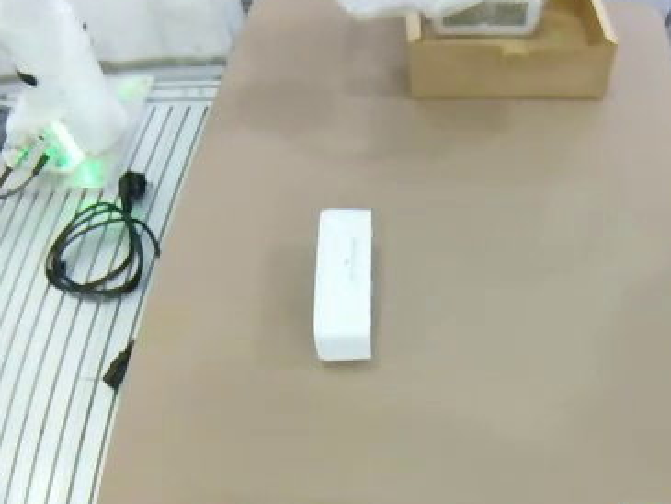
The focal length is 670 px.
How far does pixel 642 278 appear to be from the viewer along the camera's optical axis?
2.058ft

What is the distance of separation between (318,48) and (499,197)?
1.110 ft

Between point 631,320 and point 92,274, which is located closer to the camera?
point 631,320

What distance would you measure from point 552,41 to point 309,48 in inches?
12.67

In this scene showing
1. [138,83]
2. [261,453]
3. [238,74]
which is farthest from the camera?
[138,83]

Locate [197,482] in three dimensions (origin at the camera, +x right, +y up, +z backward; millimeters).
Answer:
(-126, -199, -562)

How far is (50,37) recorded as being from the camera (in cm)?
81.6

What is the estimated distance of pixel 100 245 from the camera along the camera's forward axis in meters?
0.898

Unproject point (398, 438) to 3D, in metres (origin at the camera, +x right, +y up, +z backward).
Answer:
(0.053, -0.161, -0.564)

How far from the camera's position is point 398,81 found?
0.820 metres

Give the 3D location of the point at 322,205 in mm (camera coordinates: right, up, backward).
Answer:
(-14, 50, -719)

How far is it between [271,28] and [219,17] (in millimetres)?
1276

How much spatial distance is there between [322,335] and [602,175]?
373 mm

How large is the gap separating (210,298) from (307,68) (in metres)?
0.348

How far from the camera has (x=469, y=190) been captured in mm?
711

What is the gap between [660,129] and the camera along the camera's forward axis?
2.434ft

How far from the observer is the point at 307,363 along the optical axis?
616 millimetres

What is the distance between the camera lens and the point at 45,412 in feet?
2.512

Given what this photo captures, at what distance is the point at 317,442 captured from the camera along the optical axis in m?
0.571

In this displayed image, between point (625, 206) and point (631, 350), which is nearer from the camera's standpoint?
point (631, 350)

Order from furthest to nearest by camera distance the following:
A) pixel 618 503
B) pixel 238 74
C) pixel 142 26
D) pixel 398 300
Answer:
pixel 142 26
pixel 238 74
pixel 398 300
pixel 618 503

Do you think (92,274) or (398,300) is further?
(92,274)

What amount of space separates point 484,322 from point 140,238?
0.492 m
